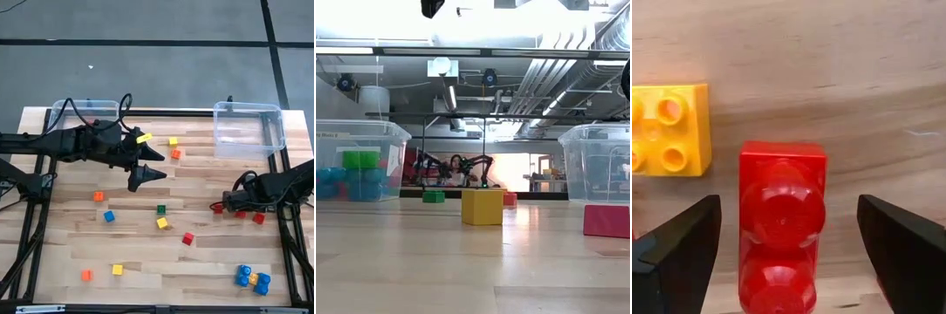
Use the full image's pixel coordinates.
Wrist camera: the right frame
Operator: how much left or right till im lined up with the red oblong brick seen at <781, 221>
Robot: Left: 0.6 centimeters
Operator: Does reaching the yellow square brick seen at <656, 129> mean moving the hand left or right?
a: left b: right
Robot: a: left
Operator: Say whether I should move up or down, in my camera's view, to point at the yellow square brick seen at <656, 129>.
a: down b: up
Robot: b: up
